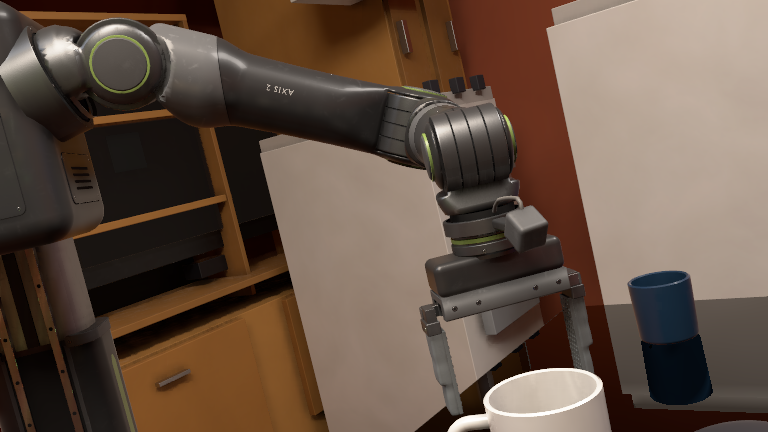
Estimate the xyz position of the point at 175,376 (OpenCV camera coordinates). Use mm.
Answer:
(-649, 499, 2194)

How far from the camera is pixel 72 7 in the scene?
9.412 ft

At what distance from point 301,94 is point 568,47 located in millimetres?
1191

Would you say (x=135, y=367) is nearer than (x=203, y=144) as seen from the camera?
Yes

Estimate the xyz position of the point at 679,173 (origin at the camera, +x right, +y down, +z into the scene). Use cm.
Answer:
(72.3, -10.4, 172.5)

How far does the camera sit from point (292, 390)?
2.653 metres

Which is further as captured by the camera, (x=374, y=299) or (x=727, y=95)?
(x=374, y=299)

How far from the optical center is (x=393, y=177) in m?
2.226

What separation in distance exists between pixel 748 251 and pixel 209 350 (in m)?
1.630

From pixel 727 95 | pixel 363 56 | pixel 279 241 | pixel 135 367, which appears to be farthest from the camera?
pixel 279 241

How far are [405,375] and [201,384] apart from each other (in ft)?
2.200

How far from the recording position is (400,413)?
7.934 feet

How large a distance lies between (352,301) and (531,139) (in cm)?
105.7

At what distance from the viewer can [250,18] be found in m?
2.930

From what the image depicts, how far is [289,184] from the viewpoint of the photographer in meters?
2.498

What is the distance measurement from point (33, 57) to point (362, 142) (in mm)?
368

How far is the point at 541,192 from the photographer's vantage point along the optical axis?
293.9cm

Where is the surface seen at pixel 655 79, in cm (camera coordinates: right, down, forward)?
(65.9, -33.1, 171.2)

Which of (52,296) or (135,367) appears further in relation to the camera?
(135,367)

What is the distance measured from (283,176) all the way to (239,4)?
901 mm

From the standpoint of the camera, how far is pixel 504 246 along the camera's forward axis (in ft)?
1.891

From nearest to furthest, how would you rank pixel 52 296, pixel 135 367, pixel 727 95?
pixel 52 296
pixel 727 95
pixel 135 367

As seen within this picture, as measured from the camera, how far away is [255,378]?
247.7cm
